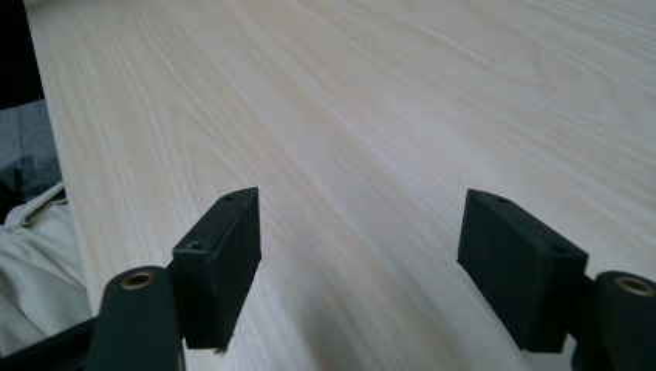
Operator: Camera-to-spot at pixel (x=378, y=59) range?
A) 20 centimetres
B) 29 centimetres
Robot: A)
Operator: Camera-to-spot at pixel (x=545, y=217) range?
A) 21 centimetres
B) 33 centimetres
C) 52 centimetres
D) 13 centimetres
Robot: D)
Operator: Camera-to-spot at pixel (x=218, y=99) range?
A) 14 centimetres
B) 20 centimetres
Robot: B)
Operator: Camera-to-spot at pixel (x=362, y=325) range?
A) 53 centimetres
B) 12 centimetres
C) 6 centimetres
D) 25 centimetres
Robot: B)
